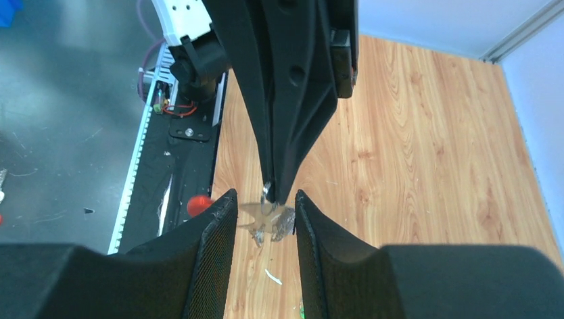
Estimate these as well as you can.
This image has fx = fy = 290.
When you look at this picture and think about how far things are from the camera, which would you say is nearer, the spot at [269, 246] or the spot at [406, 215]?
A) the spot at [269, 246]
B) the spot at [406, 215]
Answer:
A
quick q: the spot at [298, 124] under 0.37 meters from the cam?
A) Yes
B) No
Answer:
A
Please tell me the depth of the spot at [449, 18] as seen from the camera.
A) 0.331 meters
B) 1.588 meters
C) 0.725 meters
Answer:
C
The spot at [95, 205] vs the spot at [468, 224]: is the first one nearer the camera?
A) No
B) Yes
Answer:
B
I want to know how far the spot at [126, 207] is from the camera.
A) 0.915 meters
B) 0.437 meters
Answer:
B
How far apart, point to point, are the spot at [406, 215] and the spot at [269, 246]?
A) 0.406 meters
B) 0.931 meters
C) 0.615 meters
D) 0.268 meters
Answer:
D
